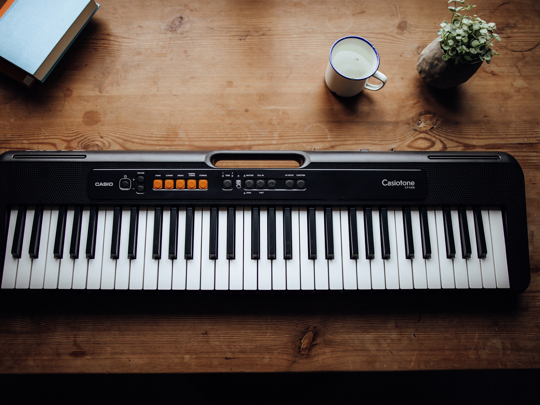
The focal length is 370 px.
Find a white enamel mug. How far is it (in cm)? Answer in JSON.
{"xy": [353, 67], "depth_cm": 67.3}
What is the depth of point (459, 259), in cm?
61.6
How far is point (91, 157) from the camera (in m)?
0.631
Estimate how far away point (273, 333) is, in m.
0.630
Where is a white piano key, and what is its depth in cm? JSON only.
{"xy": [305, 252], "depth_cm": 61.5}
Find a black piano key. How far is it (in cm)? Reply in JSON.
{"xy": [288, 234], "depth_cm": 61.2}
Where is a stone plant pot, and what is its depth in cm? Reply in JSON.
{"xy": [443, 68], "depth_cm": 65.3}
